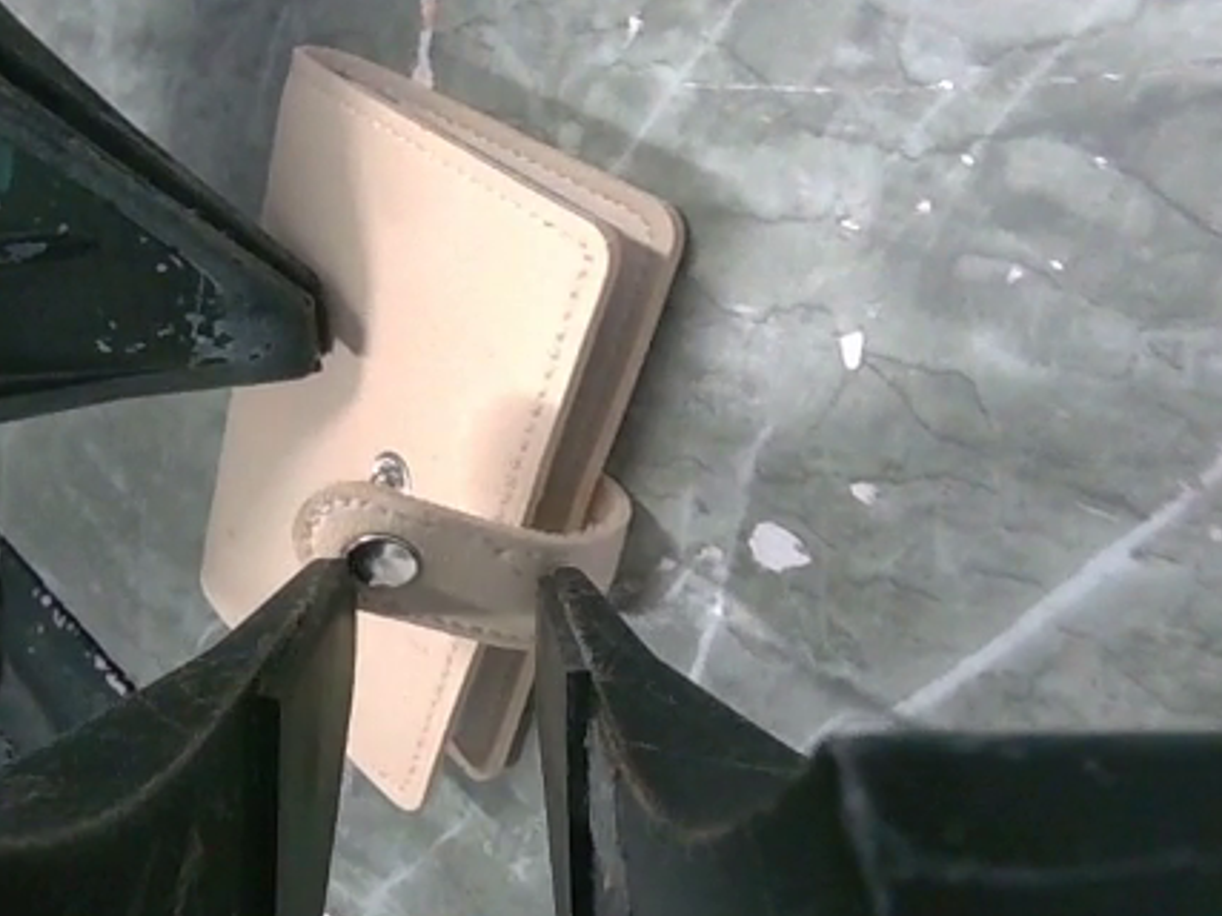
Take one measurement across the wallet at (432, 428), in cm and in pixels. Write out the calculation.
True size ~ 10.9 cm
Endpoints: (365, 773), (492, 121)
Apparent size = sqrt((492 - 365)**2 + (773 - 121)**2) = 664 px
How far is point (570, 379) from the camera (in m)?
0.15
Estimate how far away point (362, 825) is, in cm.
23.2
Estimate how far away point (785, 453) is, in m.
0.15
